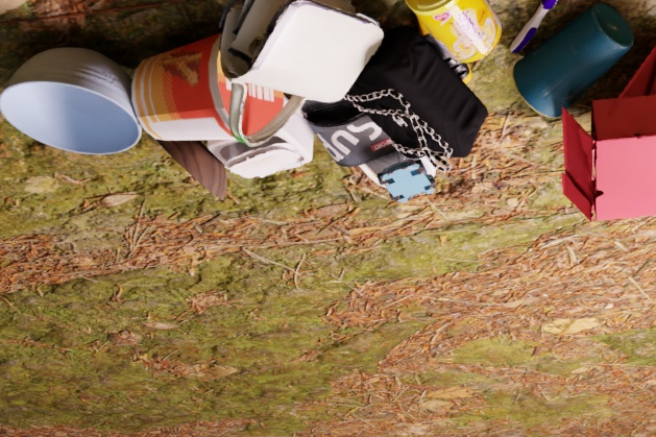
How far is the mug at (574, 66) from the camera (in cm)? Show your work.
Opposite edges: (525, 101), (619, 13)
Physical size ≈ 13.8 cm
Apparent size = sqrt((619 - 525)^2 + (101 - 13)^2) = 129 px
Focal length ≈ 960 px
Depth = focal length * physical size / apparent size = 960 * 13.8 / 129 = 102.7 cm
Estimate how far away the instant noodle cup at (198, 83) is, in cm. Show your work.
Opposite edges: (131, 97), (285, 97)
Physical size ≈ 16.6 cm
Apparent size = 285 - 131 = 154 px
Depth = focal length * physical size / apparent size = 960 * 16.6 / 154 = 103.5 cm
